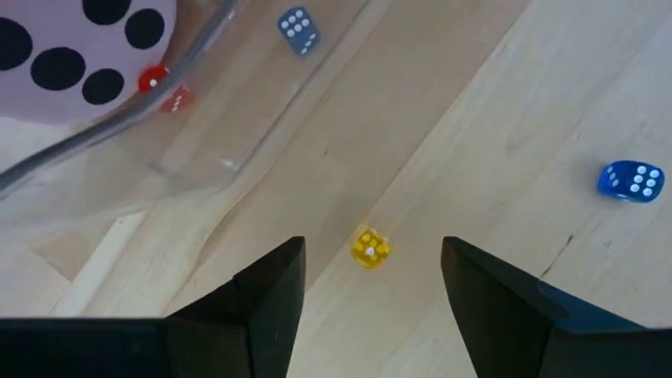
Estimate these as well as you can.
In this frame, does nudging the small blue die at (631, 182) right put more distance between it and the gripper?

yes

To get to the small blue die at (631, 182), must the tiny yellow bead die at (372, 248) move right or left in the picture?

right

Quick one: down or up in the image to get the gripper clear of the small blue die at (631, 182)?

down

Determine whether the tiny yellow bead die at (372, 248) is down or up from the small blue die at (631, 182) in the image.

down

